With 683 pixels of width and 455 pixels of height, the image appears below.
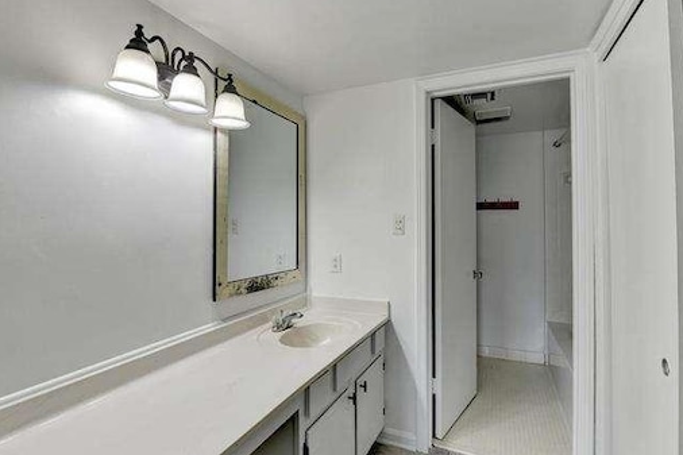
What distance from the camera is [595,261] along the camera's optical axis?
1.56 m

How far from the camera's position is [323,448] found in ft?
4.34

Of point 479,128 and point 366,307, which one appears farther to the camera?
point 479,128

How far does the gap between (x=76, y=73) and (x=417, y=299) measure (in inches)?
69.8

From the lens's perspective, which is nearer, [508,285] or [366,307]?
[366,307]

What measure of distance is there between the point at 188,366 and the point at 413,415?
52.4 inches

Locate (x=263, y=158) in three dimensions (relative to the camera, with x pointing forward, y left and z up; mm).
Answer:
(1848, 429, 386)

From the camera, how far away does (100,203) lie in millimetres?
1089

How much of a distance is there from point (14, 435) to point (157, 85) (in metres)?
1.07

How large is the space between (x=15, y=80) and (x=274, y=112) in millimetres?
1158

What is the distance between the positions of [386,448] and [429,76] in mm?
2164

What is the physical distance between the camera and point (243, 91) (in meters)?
1.67

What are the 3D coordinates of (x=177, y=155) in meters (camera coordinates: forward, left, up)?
(1.36, 0.67, 0.29)

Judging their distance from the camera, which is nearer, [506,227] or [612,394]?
[612,394]

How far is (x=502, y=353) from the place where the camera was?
10.6ft

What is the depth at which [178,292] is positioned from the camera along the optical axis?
135 centimetres

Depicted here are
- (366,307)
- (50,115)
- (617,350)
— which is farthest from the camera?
(366,307)

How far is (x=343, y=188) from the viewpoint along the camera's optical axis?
2107 millimetres

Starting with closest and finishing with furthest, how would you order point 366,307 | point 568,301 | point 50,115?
point 50,115, point 366,307, point 568,301

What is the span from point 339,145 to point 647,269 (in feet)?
5.23

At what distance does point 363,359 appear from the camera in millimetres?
1667

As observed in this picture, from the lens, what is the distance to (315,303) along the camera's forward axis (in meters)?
2.15

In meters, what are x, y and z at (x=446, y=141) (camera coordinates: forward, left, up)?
(2.09, -0.67, 0.55)
